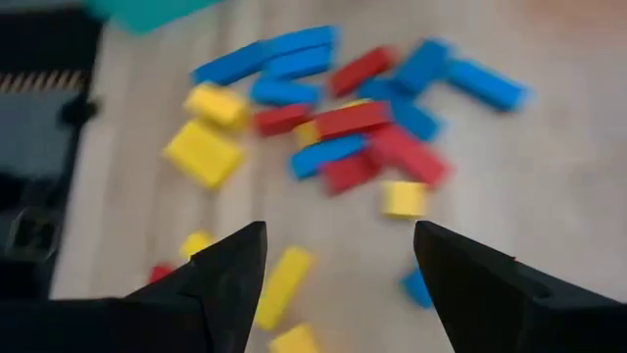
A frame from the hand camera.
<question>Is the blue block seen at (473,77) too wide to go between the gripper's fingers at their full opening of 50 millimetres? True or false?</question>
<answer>false</answer>
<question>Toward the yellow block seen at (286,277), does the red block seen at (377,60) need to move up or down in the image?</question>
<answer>down</answer>
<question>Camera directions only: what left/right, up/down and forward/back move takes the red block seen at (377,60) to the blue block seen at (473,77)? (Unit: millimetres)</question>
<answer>right 93 millimetres, then down 24 millimetres, then back 19 millimetres</answer>
